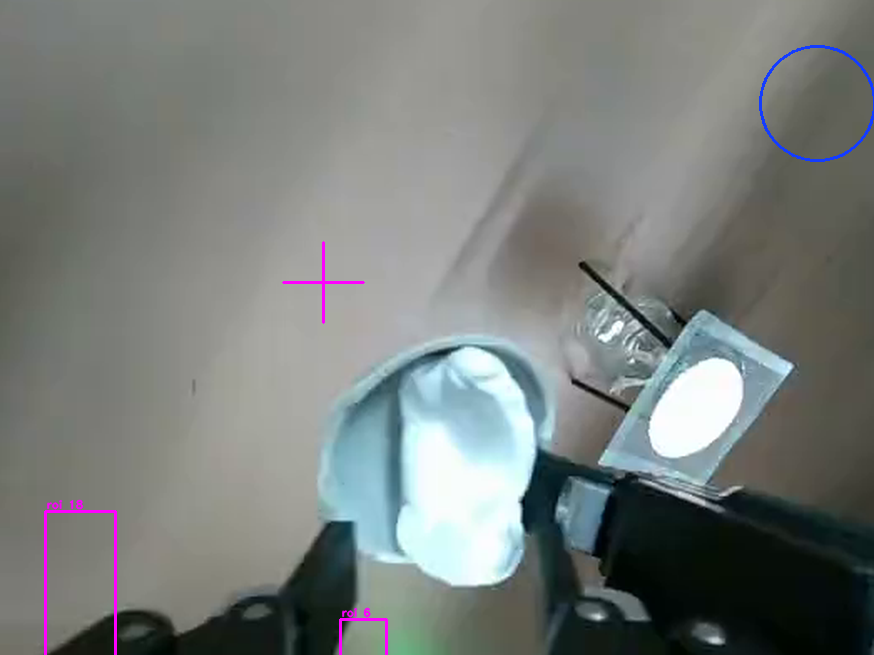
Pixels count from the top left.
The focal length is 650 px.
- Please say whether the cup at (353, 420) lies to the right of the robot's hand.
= no
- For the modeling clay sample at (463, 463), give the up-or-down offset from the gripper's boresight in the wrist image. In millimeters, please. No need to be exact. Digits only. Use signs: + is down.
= -16
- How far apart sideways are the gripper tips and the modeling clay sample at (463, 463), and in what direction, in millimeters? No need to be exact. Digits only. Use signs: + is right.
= 3
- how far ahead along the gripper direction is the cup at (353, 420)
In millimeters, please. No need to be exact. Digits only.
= 35
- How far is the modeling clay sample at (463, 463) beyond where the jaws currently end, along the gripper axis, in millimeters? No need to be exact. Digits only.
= 23
